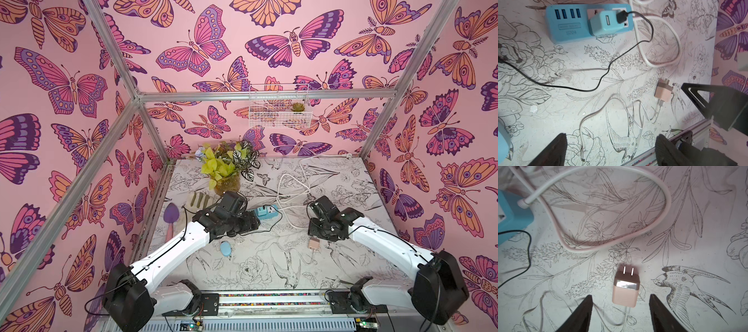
Q1. How far are you from the blue power strip at (x=569, y=25)? Measure from the fingertips. Reply in plain English.
A1. 6.3 inches away.

Q2. Approach-axis distance from fingertips to the blue USB adapter at (x=605, y=22), please. Reply in plain English.
A2. Something like 4.3 inches.

Q3. is it lined up with the blue USB adapter at (x=605, y=22) within 2 inches or not
A3. No

